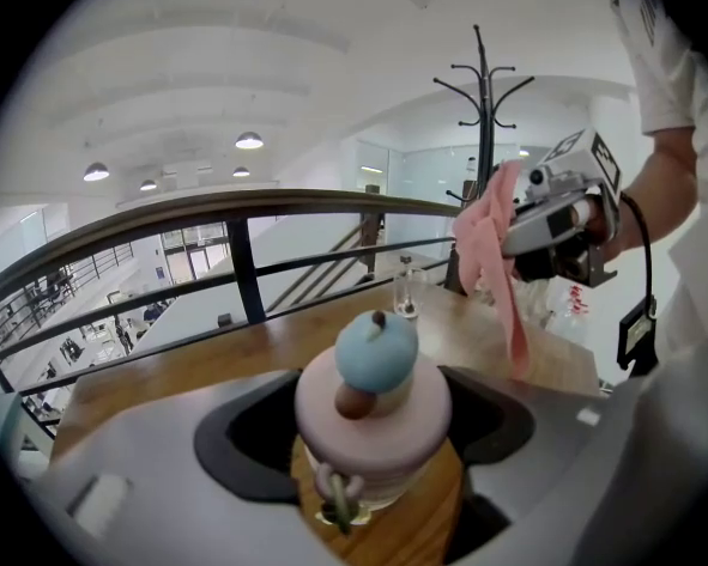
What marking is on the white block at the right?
It has black-and-white square marker patterns on it.
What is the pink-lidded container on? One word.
Table
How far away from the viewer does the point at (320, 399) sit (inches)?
3.2
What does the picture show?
A gripper is around a pink-lidded container on a wooden table by a railing, while a person on the right holds another gripper with a pink cloth.
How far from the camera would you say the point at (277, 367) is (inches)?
10.8
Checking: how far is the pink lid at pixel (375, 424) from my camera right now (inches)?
2.8
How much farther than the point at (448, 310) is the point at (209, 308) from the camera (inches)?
50.9
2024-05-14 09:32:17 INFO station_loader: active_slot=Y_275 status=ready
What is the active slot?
The active slot is Y_275.
